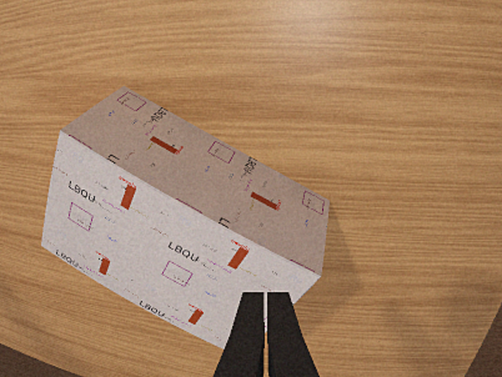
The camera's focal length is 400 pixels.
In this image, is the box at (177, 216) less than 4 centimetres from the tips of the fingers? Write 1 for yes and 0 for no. 0
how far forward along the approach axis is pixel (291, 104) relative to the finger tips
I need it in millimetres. 134 millimetres
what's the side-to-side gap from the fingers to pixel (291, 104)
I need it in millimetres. right by 14 millimetres
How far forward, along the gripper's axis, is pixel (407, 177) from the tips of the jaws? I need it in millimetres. 131 millimetres
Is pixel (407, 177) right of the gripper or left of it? right
